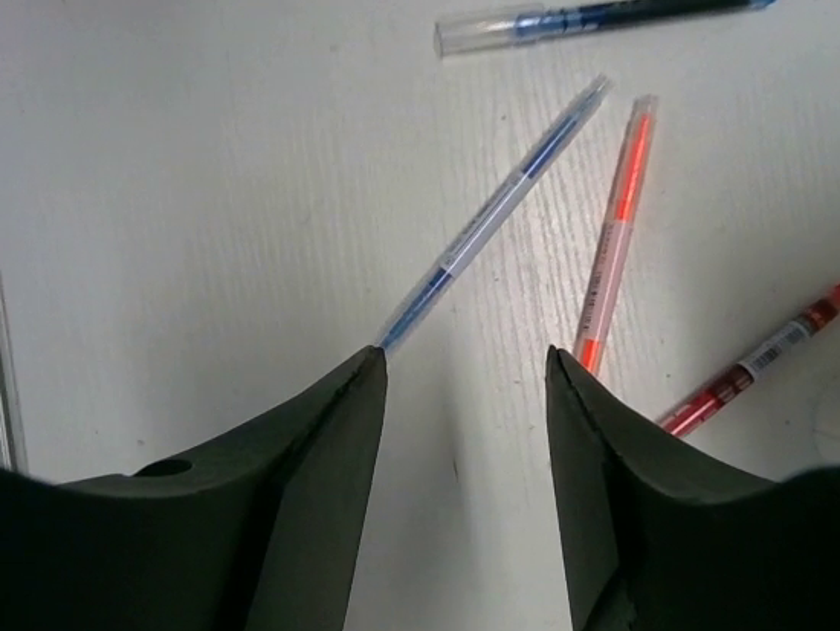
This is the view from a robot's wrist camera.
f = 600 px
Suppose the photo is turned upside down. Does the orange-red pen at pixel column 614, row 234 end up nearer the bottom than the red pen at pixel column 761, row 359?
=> yes
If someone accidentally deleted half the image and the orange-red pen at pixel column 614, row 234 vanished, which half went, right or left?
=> right
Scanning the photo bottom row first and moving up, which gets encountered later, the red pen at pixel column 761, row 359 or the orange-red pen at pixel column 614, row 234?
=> the orange-red pen
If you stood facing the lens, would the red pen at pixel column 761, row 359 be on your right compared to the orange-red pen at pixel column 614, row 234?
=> no
